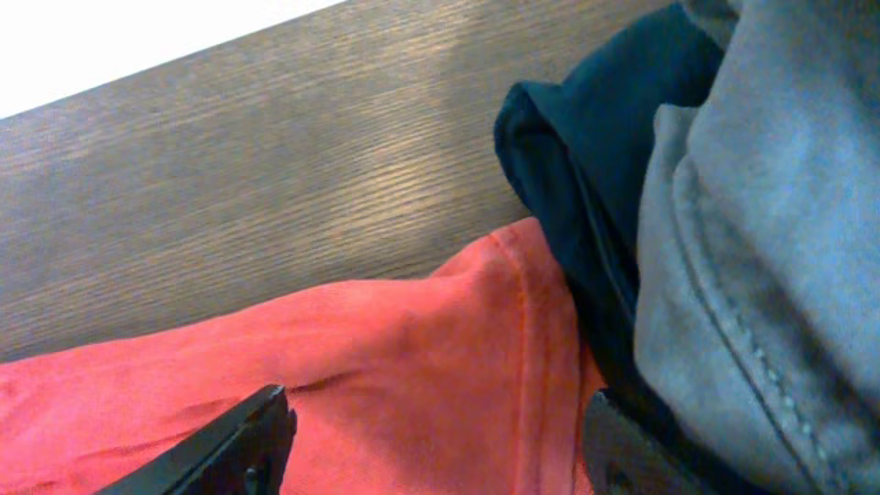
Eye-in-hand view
Q: Lining up with the grey garment at [759, 311] — what's the left/right and up/down move for the gripper? Reply in plain English.
A: Aligning the claw with the grey garment at [759, 311] in the gripper's own frame takes 37 mm right and 44 mm up.
Q: Work out how far the grey garment at [759, 311] is from the camera's viewpoint. Reply in plain English.
A: The distance between the lens and the grey garment at [759, 311] is 49 mm.
